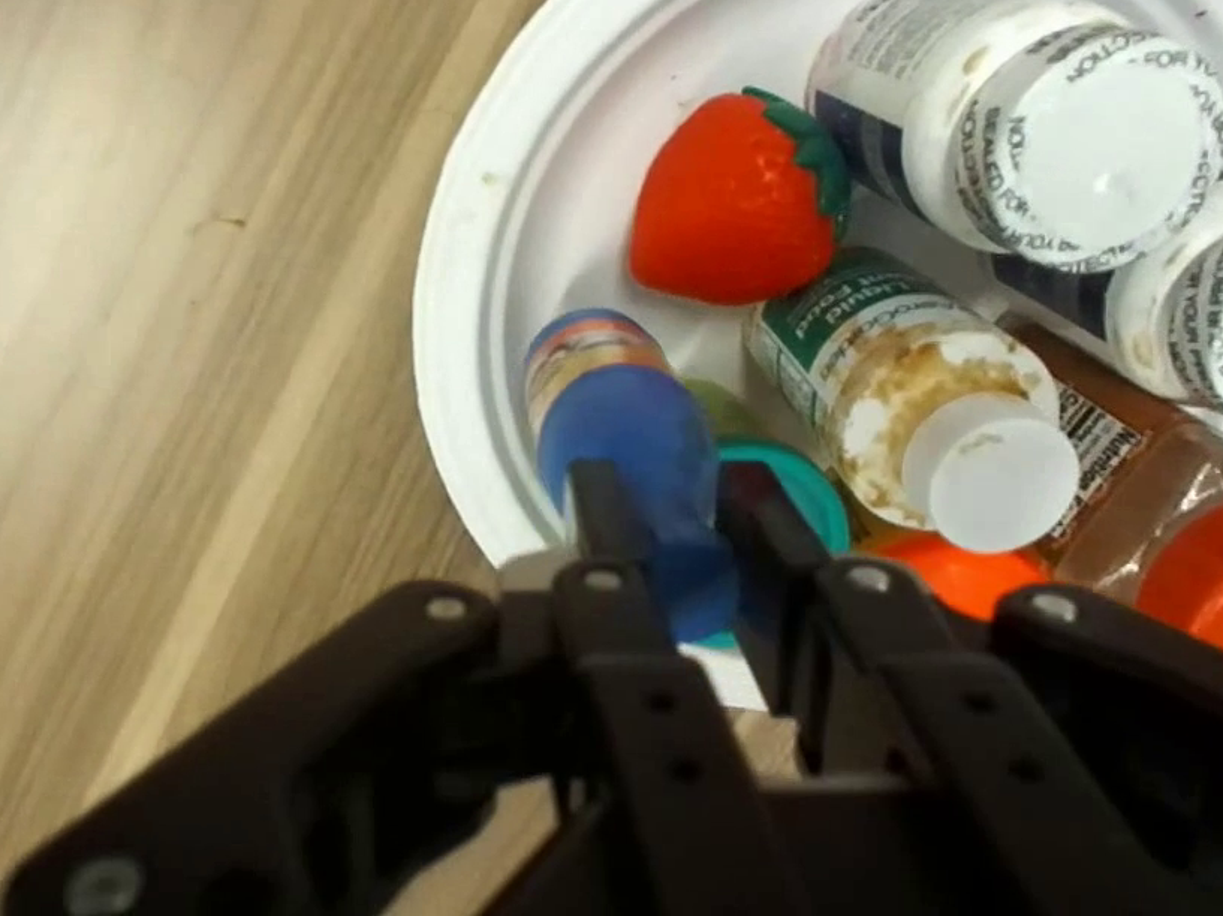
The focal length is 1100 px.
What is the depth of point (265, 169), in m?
0.260
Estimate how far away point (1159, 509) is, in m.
0.207
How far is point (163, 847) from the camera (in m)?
0.086
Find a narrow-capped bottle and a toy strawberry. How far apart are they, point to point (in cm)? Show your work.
Narrow-capped bottle: at (904, 392), depth ~ 20.3 cm
Toy strawberry: at (732, 204), depth ~ 22.5 cm
Difference in the image plane ~ 4.7 cm
Depth difference = 22.5 - 20.3 = 2.2 cm
Straight-line distance = sqrt(difference in the image plane**2 + depth difference**2) = sqrt(4.7**2 + 2.2**2) = 5.2 cm
